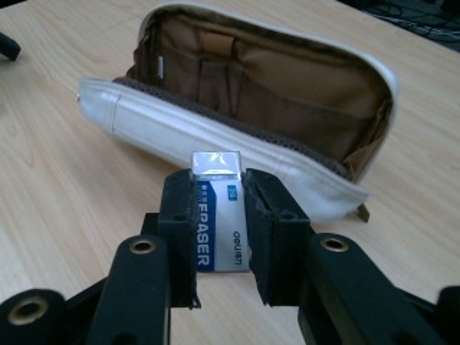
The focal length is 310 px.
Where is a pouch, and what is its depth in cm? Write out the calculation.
Position in the image: (240, 85)
Opposite edges: (134, 52), (377, 153)
Size in the image = √((377 − 134)² + (153 − 52)²) = 263 px
Physical size ≈ 21.3 cm
Depth = focal length × physical size / size in the image = 310 × 21.3 / 263 = 25.1 cm
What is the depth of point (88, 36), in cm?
41.1
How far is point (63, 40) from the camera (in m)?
0.406
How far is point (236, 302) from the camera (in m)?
0.211
